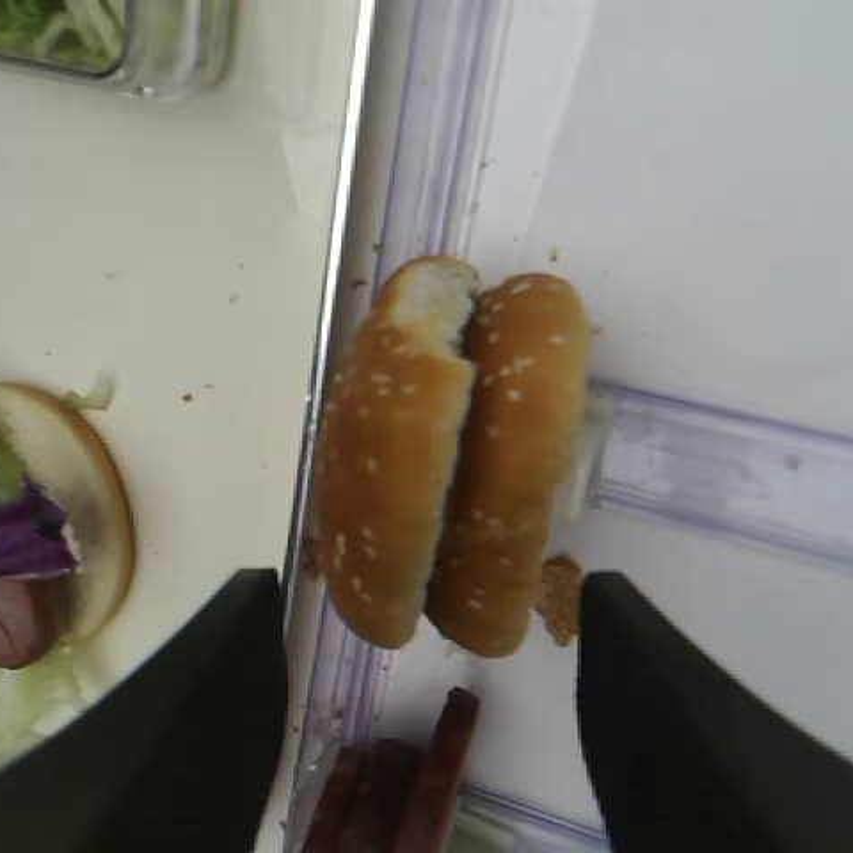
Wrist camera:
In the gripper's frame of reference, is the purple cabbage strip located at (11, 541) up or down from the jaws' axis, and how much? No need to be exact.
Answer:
It's 2 inches down.
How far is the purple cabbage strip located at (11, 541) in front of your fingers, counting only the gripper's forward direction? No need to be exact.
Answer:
4 inches or so.
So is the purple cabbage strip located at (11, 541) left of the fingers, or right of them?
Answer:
Going by the photo, left.
